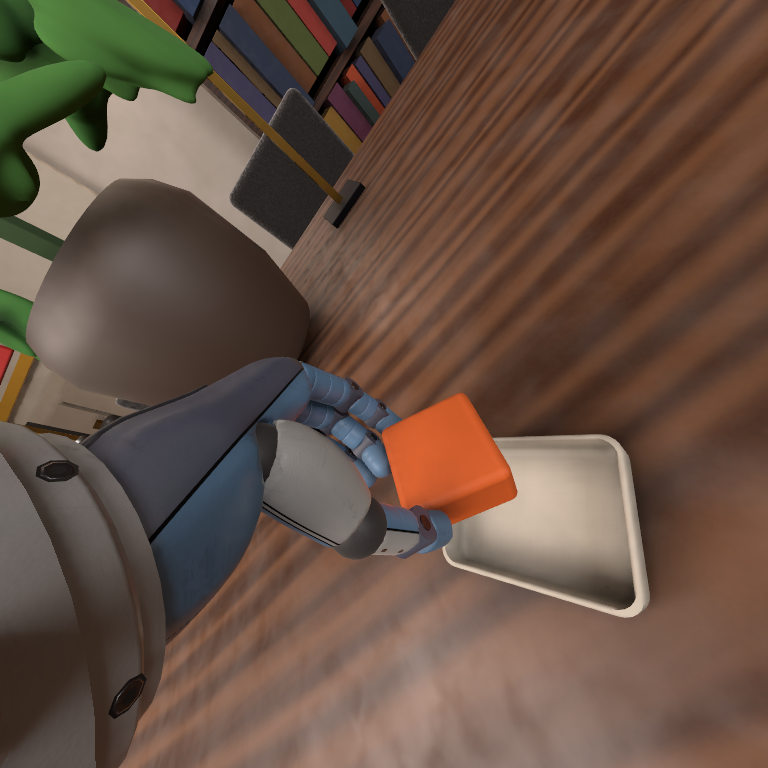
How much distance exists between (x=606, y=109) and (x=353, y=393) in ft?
1.135

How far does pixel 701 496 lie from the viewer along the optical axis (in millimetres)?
139

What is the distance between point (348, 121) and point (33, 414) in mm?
4035

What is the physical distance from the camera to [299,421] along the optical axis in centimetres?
14.0

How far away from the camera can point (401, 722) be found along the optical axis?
0.192 meters

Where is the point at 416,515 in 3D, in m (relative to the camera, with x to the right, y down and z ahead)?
(0.012, 0.049, 0.110)

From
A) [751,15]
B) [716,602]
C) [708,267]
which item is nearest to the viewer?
[716,602]

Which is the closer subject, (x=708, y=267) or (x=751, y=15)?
(x=708, y=267)

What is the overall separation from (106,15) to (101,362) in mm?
330

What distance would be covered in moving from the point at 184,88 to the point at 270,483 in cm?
47.5

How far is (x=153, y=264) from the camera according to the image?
320mm

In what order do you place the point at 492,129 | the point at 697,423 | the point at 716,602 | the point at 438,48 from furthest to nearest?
the point at 438,48 > the point at 492,129 > the point at 697,423 > the point at 716,602

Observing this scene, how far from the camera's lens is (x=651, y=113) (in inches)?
9.10

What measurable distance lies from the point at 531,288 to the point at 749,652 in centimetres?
22.7

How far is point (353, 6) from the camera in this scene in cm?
194.1

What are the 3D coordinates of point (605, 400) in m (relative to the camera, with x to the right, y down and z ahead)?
(0.134, 0.010, 0.180)

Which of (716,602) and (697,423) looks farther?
(697,423)

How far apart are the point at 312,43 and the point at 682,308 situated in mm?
2903

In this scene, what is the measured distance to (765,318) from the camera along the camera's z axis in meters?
0.147

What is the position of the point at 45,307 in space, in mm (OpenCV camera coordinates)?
(-347, -78, 304)

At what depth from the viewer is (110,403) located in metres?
3.081

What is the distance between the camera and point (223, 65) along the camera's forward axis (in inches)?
73.75

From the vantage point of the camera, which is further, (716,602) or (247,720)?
(247,720)
